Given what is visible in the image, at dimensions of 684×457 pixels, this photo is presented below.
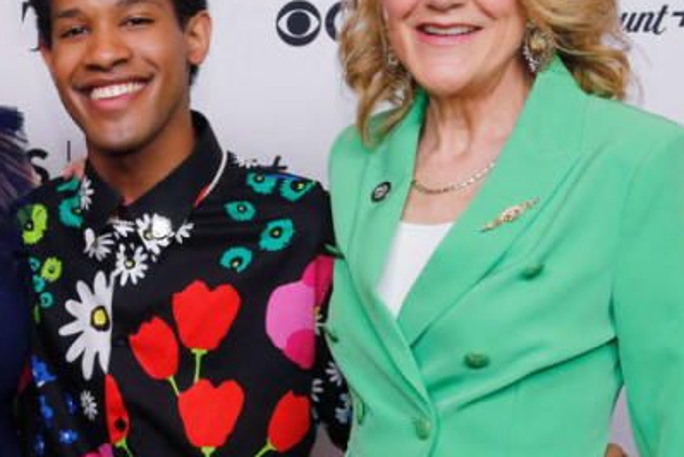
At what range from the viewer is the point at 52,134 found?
2.32 meters

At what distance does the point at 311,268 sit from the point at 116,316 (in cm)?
25

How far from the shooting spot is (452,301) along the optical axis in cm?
133

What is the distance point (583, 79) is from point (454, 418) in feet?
1.36

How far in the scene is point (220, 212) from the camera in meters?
1.58

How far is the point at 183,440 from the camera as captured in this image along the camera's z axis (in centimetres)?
150

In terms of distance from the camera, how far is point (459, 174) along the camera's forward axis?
1.45 meters

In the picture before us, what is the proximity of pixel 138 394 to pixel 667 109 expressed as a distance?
1131 millimetres

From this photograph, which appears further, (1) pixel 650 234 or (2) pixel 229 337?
(2) pixel 229 337

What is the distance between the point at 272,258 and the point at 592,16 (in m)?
0.45

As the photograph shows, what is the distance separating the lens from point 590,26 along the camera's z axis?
1442 mm

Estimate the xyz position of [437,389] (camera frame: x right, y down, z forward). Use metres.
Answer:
(0.10, 0.17, 1.34)

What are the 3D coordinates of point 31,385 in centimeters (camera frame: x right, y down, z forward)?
(-41, 20, 165)

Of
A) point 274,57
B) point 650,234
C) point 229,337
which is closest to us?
point 650,234

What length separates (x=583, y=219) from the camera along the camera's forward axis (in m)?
1.31

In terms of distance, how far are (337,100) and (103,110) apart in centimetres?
78

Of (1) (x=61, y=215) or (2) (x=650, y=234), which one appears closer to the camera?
(2) (x=650, y=234)

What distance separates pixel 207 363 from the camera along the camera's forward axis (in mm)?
1528

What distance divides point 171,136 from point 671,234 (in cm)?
63

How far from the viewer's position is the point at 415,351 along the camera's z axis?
1350mm

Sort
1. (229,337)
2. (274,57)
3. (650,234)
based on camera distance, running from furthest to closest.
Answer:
(274,57) > (229,337) > (650,234)

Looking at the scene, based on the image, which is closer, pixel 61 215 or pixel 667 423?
pixel 667 423

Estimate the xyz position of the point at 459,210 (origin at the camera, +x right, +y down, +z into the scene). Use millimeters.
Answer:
(124, -18, 1413)
